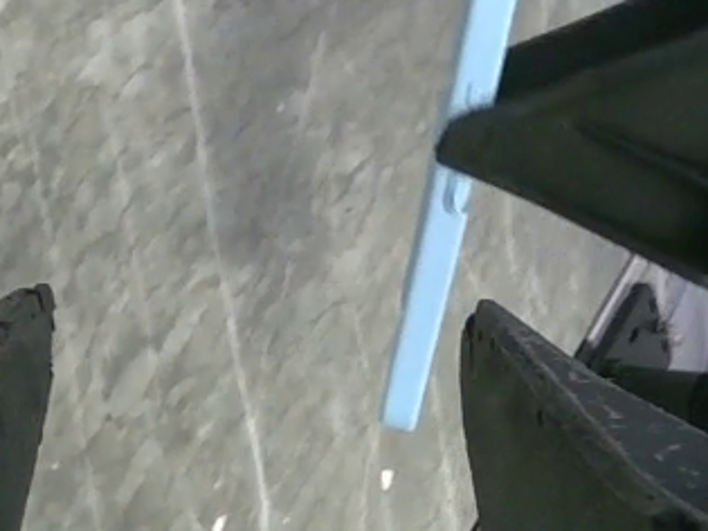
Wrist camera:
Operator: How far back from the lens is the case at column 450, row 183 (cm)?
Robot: 26.4 cm or so.
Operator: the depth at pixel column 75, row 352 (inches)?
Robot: It's about 13.1 in away.
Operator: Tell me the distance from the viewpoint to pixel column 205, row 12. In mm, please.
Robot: 377 mm.
